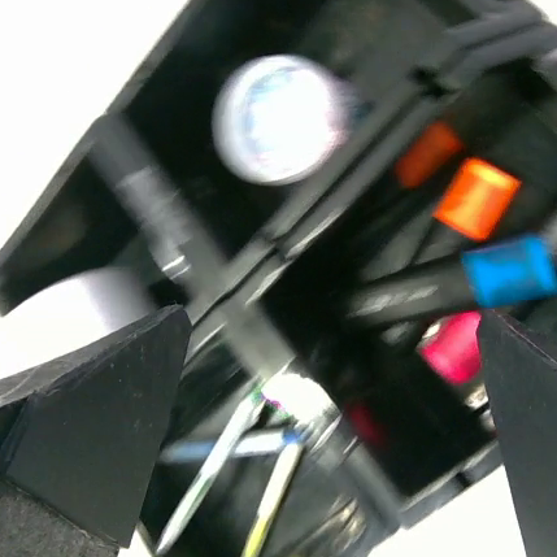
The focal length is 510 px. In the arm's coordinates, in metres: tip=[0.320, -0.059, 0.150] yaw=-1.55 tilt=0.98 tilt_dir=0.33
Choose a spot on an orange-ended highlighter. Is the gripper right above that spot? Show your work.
Orange-ended highlighter: pixel (478, 196)
Where the gripper would land: (426, 304)
Gap right in the image ≈ 0.022 m
Gap up in the image ≈ 0.051 m
Image right, in the arm's axes = (cos(yaw), sin(yaw)) = (cos(-1.55), sin(-1.55)) = (0.021, -1.000)
Image up, in the arm's axes = (-sin(yaw), cos(yaw)) = (1.000, 0.021)
Move = gap right * image right + gap up * image up = 0.022 * (0.021, -1.000) + 0.051 * (1.000, 0.021) = (0.051, -0.021) m
Goal = tip + move = (0.320, -0.059) + (0.051, -0.021) = (0.371, -0.080) m
Length of the move = sqrt(0.051^2 + (-0.021)^2) = 0.055 m
Lined up (within 0.02 m)? 0.055 >= 0.02, so no
